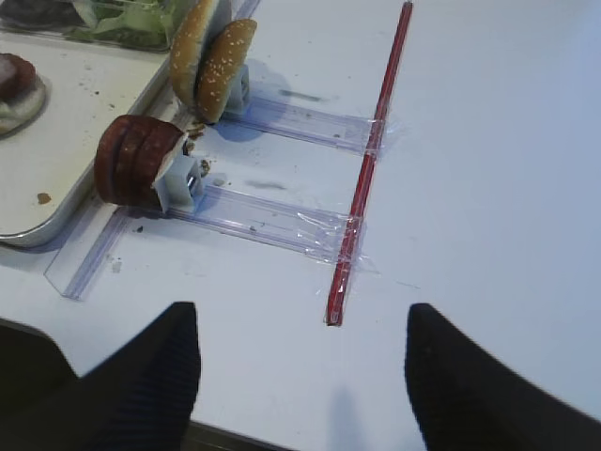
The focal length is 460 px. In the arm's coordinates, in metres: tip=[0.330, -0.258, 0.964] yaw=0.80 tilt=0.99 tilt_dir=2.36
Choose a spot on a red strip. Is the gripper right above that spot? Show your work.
Red strip: pixel (363, 183)
Spot straight below the gripper: (295, 444)
Error right in the picture ~ 0.054 m
Error up in the picture ~ 0.188 m
Picture right, in the arm's axes = (cos(yaw), sin(yaw)) = (cos(0.80), sin(0.80)) = (0.697, 0.717)
Picture up, in the arm's axes = (-sin(yaw), cos(yaw)) = (-0.717, 0.697)
Move = error right * picture right + error up * picture up = 0.054 * (0.697, 0.717) + 0.188 * (-0.717, 0.697) = (-0.097, 0.170) m
Goal = tip + move = (0.330, -0.258) + (-0.097, 0.170) = (0.233, -0.088) m
Length of the move = sqrt((-0.097)**2 + 0.170**2) = 0.196 m
Lined up (within 0.02 m)? 0.196 >= 0.02, so no
